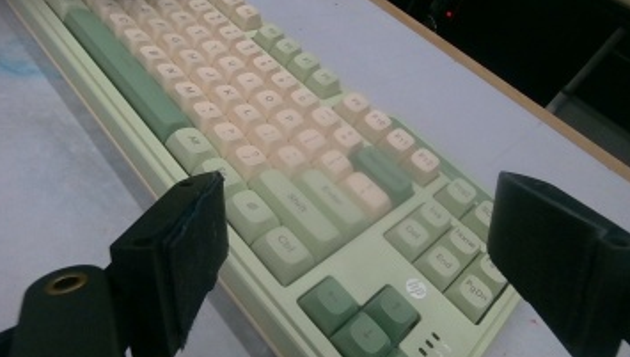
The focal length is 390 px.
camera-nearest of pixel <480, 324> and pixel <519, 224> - Pixel <519, 224>.
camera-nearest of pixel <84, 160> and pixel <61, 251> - Pixel <61, 251>.
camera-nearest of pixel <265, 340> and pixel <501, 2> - Pixel <265, 340>.
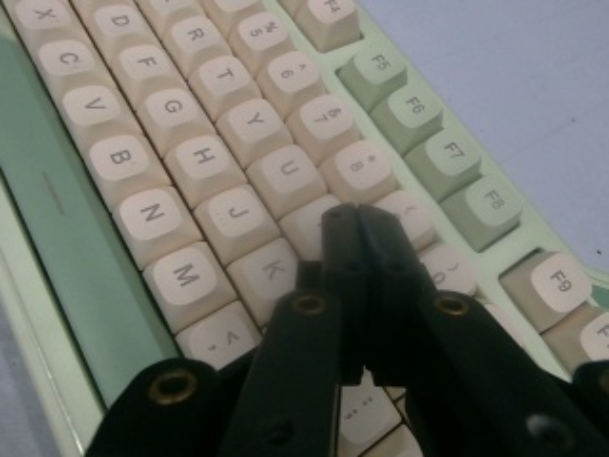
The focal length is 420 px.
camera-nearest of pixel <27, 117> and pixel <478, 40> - Pixel <27, 117>.
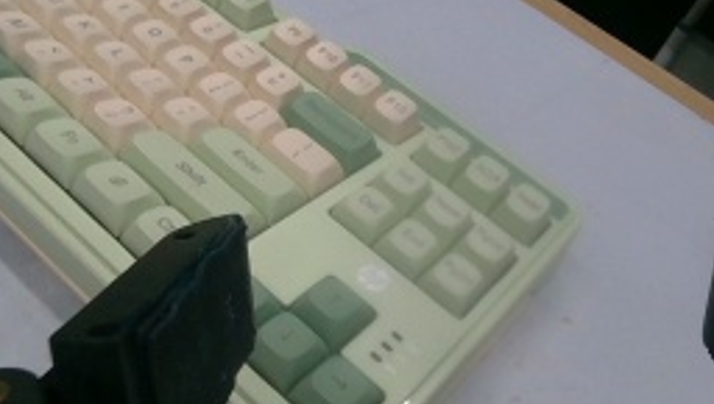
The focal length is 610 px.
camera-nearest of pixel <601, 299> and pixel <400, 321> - Pixel <400, 321>.
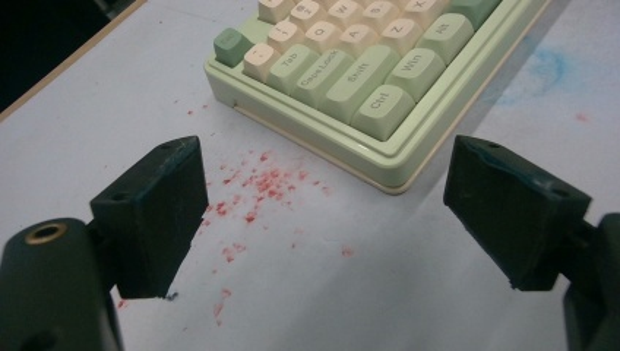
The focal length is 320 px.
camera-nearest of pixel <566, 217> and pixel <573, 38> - Pixel <566, 217>.
